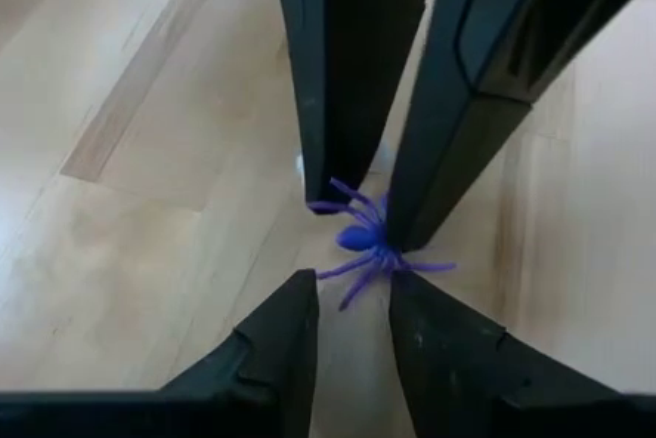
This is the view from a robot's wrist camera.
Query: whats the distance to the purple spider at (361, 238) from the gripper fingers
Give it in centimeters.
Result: It measures 1.2 centimeters.
